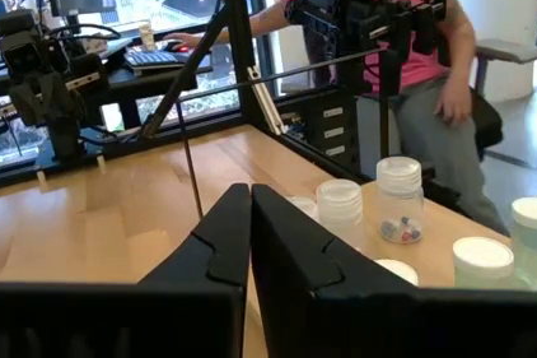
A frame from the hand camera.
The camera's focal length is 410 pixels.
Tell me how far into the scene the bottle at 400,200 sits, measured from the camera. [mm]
Depth: 318 mm.
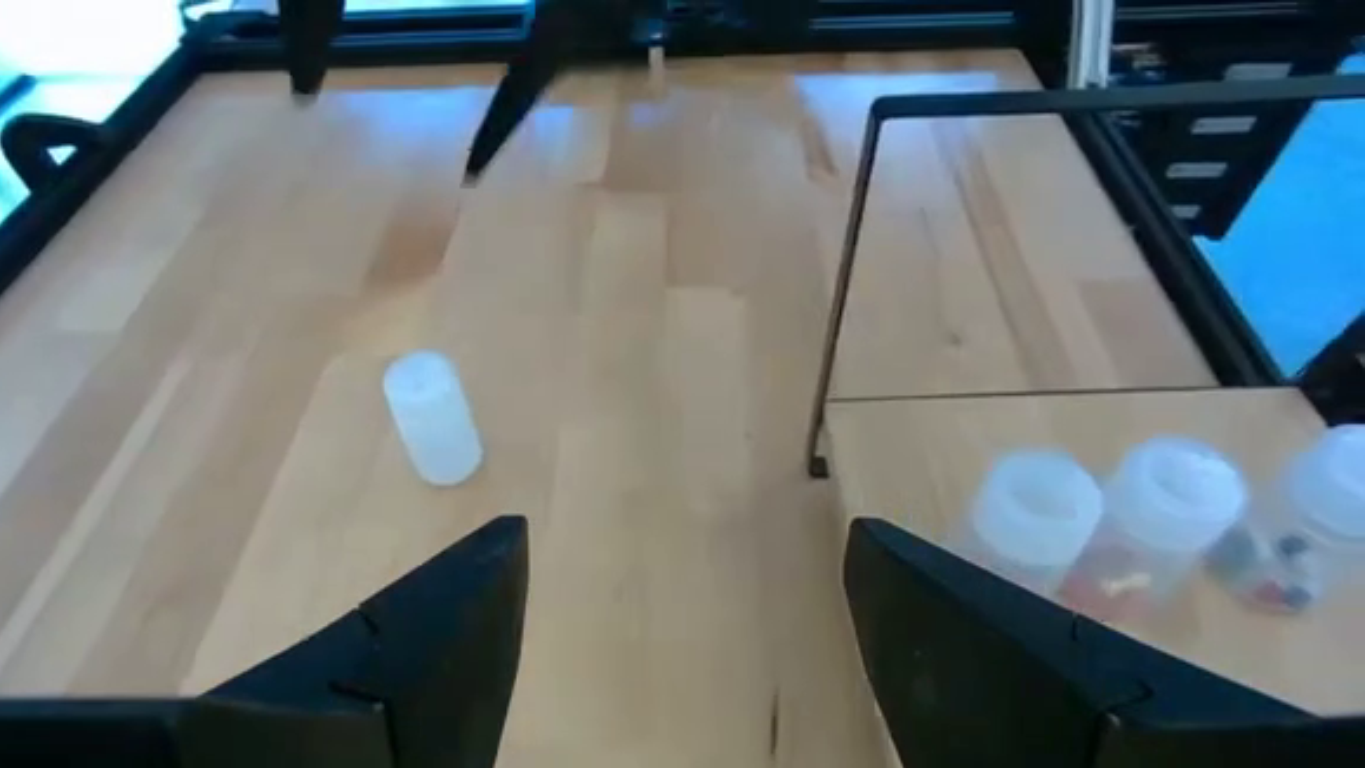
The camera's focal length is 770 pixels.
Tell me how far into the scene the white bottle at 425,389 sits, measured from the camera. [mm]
Depth: 331 mm.
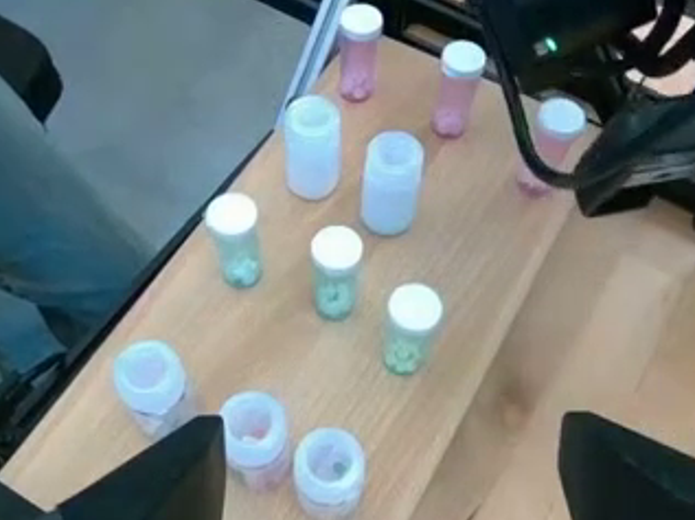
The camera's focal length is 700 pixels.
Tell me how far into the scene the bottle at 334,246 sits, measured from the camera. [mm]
Depth: 368 mm.
